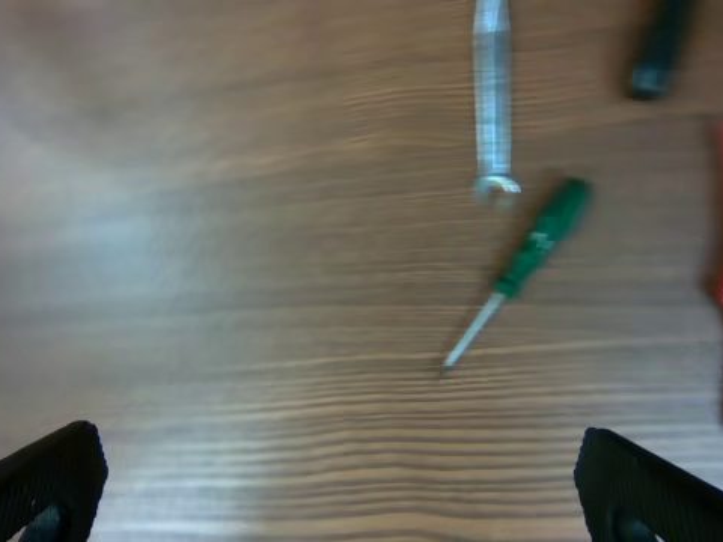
**From the camera, how far is the point at (375, 231)?
[A] 19.2 centimeters
[B] 44.3 centimeters
[C] 29.2 centimeters
[D] 67.3 centimeters**
[C] 29.2 centimeters

**Can you measure the point at (192, 256) to the screwdriver at (509, 282)?
[A] 9.1 centimeters
[B] 19.3 centimeters**
[B] 19.3 centimeters

**What distance is the point at (642, 333) from the camera at?
[A] 28.1 centimeters
[B] 59.2 centimeters**
[A] 28.1 centimeters

**Let me check the distance from the point at (375, 231) to the point at (392, 249).**
1.5 centimeters.

**Less than 17 centimeters between the lens and the point at (0, 173)?
[A] No
[B] Yes**
[A] No

